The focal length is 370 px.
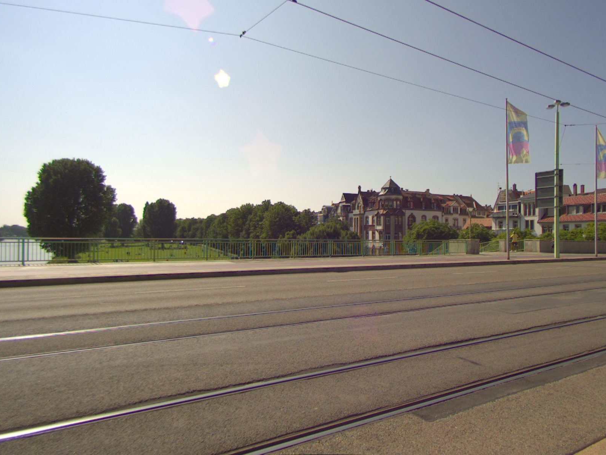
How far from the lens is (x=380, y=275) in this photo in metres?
13.2

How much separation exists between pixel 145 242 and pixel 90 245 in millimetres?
2199

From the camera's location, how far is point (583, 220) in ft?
158

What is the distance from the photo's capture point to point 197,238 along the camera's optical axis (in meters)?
19.0

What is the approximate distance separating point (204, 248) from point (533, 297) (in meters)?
15.1

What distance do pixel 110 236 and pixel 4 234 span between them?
3.65 metres

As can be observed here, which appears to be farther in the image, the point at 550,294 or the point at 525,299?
the point at 550,294

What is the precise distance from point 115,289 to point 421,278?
9.03 metres

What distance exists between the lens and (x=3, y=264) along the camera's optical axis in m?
14.6

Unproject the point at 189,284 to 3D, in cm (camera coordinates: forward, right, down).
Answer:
(1112, -330, 160)

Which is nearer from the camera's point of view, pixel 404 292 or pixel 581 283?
pixel 404 292

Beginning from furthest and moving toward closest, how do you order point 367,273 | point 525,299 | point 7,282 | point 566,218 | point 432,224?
point 432,224, point 566,218, point 367,273, point 7,282, point 525,299

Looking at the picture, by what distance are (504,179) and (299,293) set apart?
2013cm

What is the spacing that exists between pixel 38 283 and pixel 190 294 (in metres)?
5.57

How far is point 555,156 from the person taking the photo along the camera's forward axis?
25.6 meters

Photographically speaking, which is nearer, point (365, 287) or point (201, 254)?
point (365, 287)

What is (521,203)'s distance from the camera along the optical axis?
66.7 m

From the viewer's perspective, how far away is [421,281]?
11403mm

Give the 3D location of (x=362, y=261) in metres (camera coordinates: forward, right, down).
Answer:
(18.10, 2.94, 1.59)

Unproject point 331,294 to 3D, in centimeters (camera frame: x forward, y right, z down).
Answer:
(827, 65, 143)

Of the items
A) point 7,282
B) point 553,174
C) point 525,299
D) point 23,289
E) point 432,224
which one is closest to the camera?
point 525,299

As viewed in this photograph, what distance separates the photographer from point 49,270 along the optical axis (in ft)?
42.5

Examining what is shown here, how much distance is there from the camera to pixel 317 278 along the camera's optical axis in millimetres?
12514
